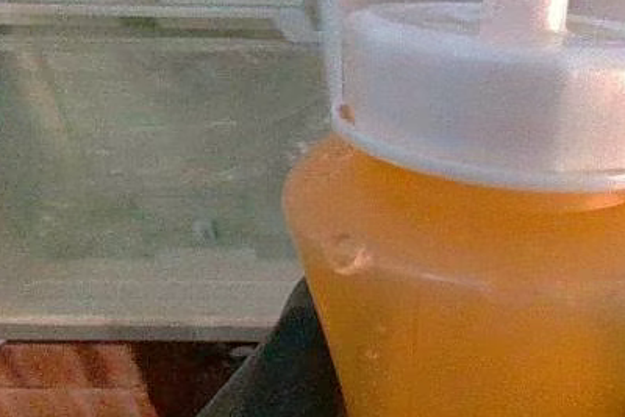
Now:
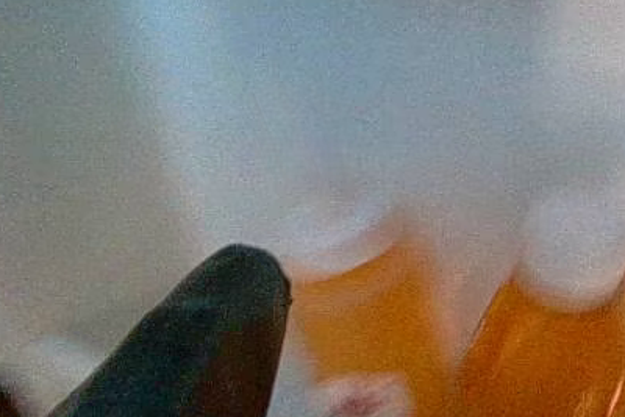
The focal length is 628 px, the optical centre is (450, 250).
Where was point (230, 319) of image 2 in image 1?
on the gripper
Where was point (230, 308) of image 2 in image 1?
on the gripper
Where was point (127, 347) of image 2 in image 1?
on the gripper
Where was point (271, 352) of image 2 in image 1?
on the gripper
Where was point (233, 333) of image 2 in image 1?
on the gripper
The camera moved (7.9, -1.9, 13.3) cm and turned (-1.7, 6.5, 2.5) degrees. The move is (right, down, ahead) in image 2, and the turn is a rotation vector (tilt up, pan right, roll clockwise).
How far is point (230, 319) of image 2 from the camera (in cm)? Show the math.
Match in image 1: it moves with the camera, so can't triangulate
Depth ≈ 7.6 cm
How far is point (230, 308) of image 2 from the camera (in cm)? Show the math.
Match in image 1: it moves with the camera, so can't triangulate
Depth ≈ 7.8 cm
